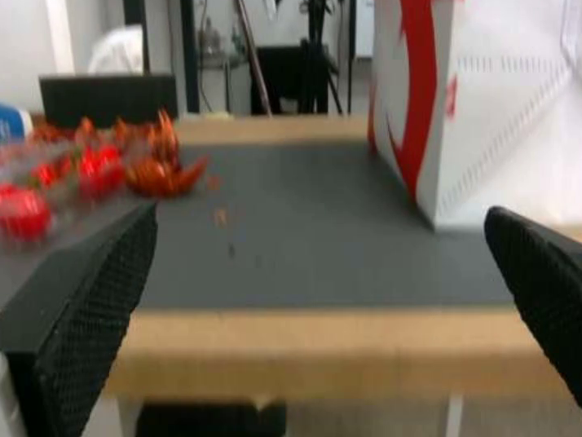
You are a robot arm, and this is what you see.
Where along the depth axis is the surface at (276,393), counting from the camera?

0.205 meters.

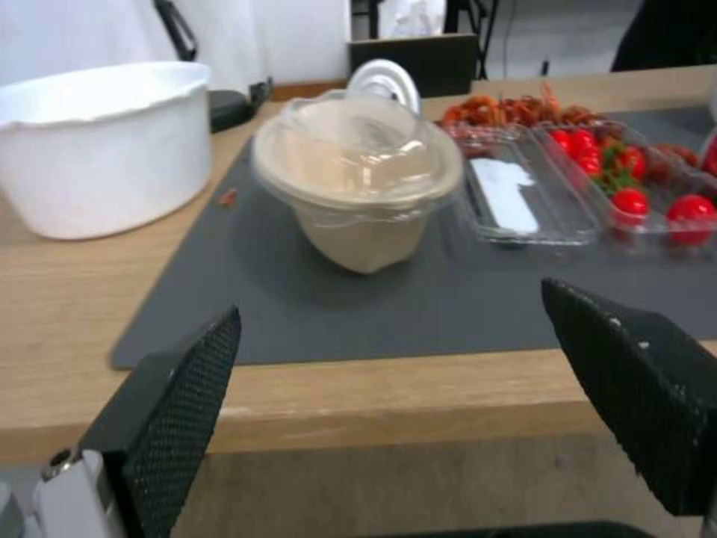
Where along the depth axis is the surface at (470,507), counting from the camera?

0.925 meters.

